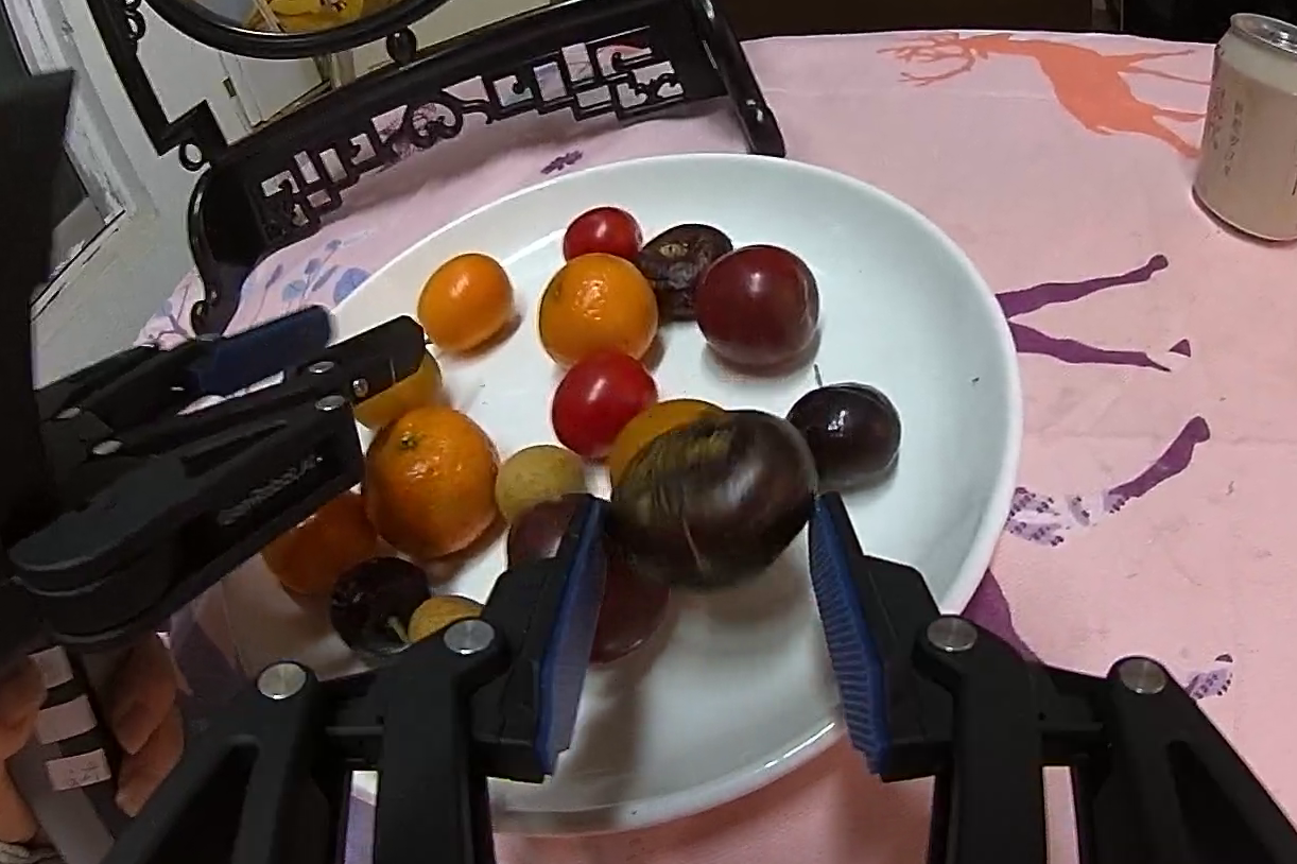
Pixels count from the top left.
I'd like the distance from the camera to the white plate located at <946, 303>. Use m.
0.189 m.
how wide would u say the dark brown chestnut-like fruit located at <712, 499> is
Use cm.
3.7 cm.
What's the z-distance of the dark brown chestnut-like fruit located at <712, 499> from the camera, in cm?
11.1 cm.
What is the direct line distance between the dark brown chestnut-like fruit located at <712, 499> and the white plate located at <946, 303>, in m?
0.112 m.
